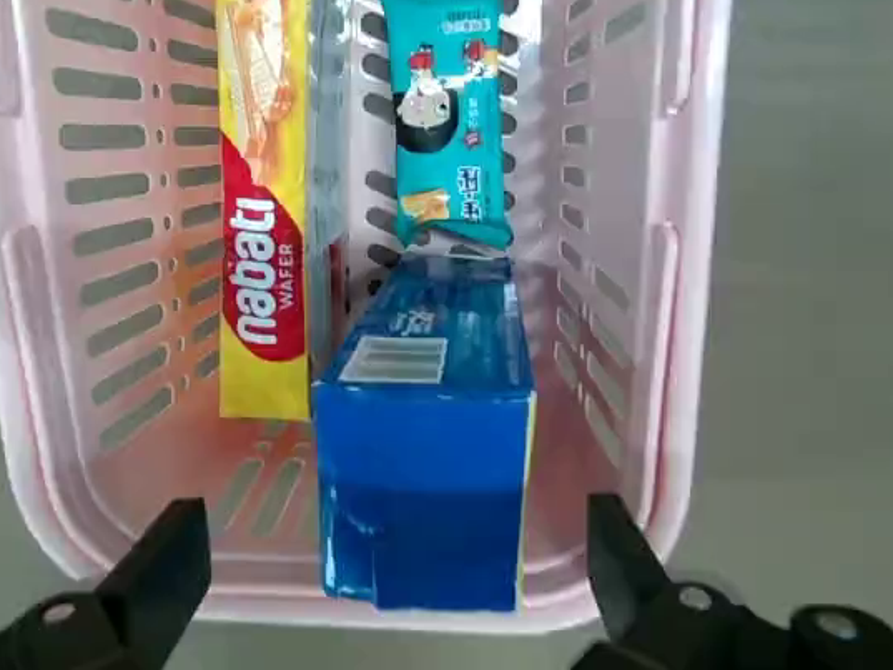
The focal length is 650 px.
Prompt: left or right of the gripper, the small teal packet @ column 448, row 103?
Response: The small teal packet @ column 448, row 103? right.

Prompt: How much lateral travel brings the tool tip in line with the white label @ column 394, row 359 in millimeters?
Response: 4 millimeters to the left, roughly.

Prompt: Is the small teal packet @ column 448, row 103 still farther away than 68 millimeters along the line the tool tip is pointing?
Response: yep

Prompt: Up or down relative to the camera picture to get the arm pointing at the small teal packet @ column 448, row 103?
Response: Nudge it up.

Prompt: How far does the camera sit from the white label @ column 394, row 359 in millimeters?
Response: Maybe 173 millimeters.

Prompt: Vertically, in the tool's frame, how far is it from the tool tip's line to the white label @ column 394, row 359 in millimeters?
Response: Estimate: 29 millimeters up.

